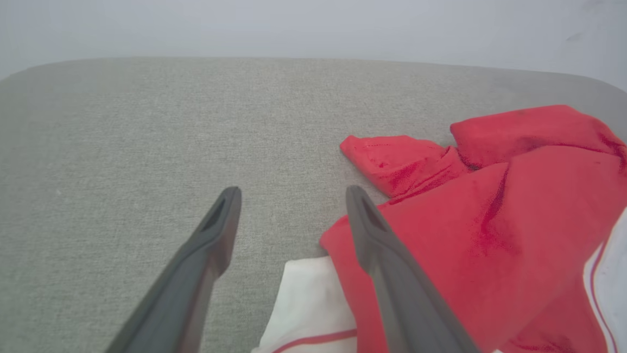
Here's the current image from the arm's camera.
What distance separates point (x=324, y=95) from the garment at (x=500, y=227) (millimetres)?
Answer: 234
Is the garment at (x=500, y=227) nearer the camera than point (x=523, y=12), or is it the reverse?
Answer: garment at (x=500, y=227)
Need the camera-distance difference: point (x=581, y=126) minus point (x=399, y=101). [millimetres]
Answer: -132
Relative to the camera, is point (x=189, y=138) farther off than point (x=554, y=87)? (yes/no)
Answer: no
